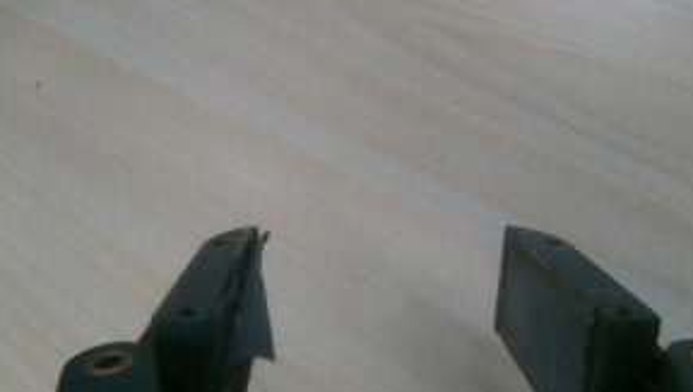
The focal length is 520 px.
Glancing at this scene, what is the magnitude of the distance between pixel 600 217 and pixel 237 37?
0.456 feet

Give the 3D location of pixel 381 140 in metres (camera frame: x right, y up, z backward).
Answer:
(0.011, 0.017, -0.166)

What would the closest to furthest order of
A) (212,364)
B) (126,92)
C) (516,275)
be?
(212,364) → (516,275) → (126,92)

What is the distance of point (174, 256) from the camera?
163 millimetres

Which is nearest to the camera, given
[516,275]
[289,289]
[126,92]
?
[516,275]

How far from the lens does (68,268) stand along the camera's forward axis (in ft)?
0.55

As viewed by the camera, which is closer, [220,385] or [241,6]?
[220,385]

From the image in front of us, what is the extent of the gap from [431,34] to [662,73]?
0.07 m

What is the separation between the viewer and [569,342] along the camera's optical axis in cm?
7.6

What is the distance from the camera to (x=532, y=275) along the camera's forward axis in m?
0.09

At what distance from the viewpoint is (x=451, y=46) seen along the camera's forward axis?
176 mm

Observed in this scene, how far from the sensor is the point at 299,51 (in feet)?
0.62

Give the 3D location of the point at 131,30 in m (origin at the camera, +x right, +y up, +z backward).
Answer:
(-0.087, 0.067, -0.212)

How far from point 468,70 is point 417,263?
66 mm

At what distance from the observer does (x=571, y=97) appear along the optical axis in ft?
0.52

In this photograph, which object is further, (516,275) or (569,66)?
(569,66)

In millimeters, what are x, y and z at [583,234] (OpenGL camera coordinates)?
(64, -11, -142)

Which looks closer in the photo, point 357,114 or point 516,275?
point 516,275

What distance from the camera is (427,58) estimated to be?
0.18 metres

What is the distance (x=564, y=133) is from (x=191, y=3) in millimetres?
149

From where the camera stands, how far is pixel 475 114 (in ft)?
0.54

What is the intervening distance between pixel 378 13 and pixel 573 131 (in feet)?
0.26

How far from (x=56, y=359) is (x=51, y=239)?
0.04m
